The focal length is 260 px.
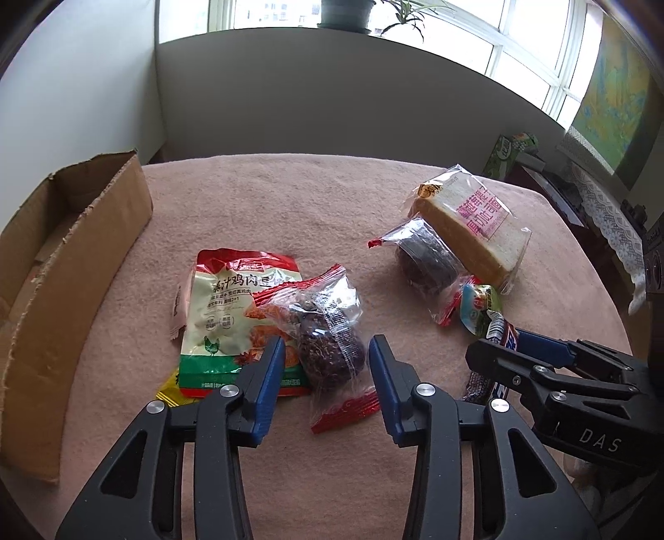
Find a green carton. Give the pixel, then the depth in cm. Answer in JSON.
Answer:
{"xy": [511, 148], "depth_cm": 63.3}

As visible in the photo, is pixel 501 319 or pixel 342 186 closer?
pixel 501 319

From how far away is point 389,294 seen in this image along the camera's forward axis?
173mm

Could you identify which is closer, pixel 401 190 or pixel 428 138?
pixel 401 190

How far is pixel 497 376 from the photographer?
0.101m

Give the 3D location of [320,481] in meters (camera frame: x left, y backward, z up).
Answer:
(0.003, -0.095, -0.101)

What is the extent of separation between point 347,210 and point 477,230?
0.115 m

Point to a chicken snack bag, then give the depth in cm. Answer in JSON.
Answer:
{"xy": [223, 308], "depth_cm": 13.7}

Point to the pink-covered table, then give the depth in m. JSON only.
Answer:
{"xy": [289, 195], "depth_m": 0.228}

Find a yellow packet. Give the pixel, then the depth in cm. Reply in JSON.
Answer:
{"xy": [170, 390], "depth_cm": 10.9}

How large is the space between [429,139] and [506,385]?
815mm

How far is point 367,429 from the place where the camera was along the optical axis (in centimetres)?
11.5

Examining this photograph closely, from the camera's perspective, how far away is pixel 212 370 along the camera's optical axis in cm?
11.7

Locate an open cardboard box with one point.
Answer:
[70,257]

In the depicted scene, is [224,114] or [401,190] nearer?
[401,190]

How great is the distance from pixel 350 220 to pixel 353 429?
16.3 centimetres

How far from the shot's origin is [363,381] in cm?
12.0

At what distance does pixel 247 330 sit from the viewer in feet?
0.426

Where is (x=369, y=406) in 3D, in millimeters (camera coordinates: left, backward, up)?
(-22, -119, -67)

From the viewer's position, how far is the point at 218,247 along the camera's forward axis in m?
0.180

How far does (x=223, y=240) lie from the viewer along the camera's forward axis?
0.186 m

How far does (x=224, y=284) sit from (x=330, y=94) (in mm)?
653
